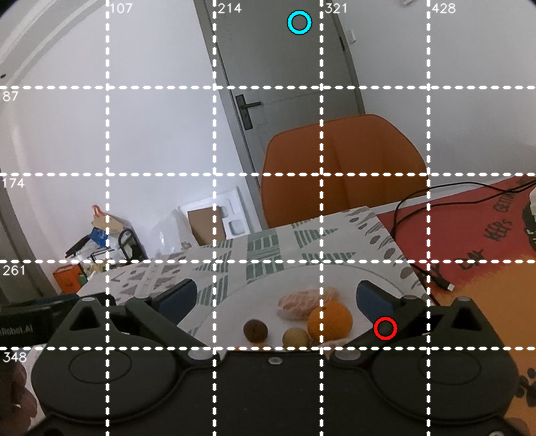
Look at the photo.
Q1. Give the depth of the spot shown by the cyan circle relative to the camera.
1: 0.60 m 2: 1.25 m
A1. 2

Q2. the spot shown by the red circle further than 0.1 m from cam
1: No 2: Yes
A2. 1

